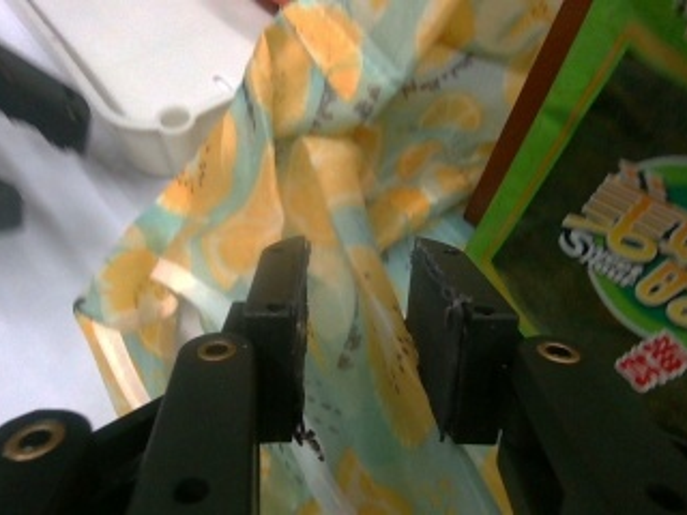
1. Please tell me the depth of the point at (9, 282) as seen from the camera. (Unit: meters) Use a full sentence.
The camera depth at the point at (9, 282) is 0.186 meters.
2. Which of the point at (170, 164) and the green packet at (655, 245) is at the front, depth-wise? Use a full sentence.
Between the point at (170, 164) and the green packet at (655, 245), the one that comes first in depth is the green packet at (655, 245).
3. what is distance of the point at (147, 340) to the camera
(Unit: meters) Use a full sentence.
The point at (147, 340) appears at a camera distance of 0.141 meters.
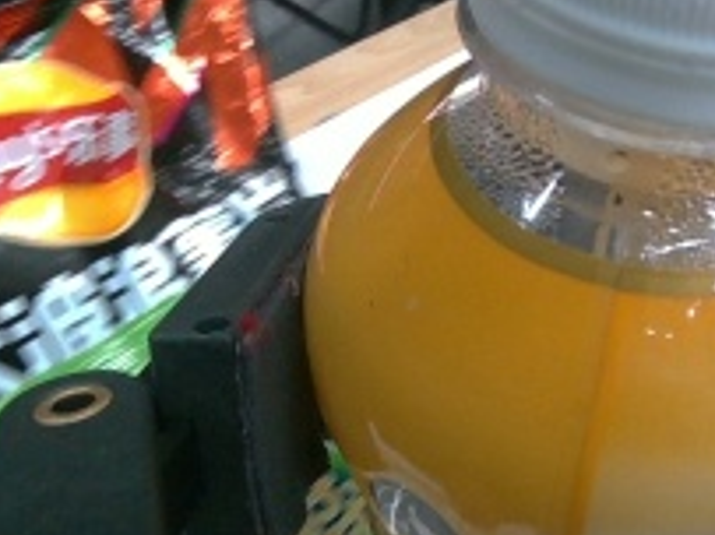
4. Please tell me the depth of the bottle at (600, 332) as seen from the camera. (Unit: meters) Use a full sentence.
The camera depth at the bottle at (600, 332) is 0.062 meters.
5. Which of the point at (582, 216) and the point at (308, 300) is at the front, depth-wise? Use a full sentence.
Between the point at (582, 216) and the point at (308, 300), the one that comes first in depth is the point at (582, 216).
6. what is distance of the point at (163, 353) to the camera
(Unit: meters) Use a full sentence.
The point at (163, 353) appears at a camera distance of 0.075 meters.
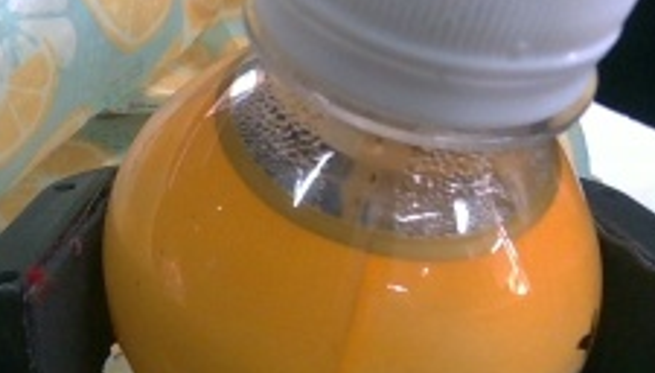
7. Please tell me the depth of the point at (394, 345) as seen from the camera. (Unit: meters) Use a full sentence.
The camera depth at the point at (394, 345) is 0.067 meters.
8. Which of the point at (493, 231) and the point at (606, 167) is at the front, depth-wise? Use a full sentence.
Between the point at (493, 231) and the point at (606, 167), the one that comes first in depth is the point at (493, 231).
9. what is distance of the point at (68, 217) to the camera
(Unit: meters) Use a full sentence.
The point at (68, 217) appears at a camera distance of 0.081 meters.
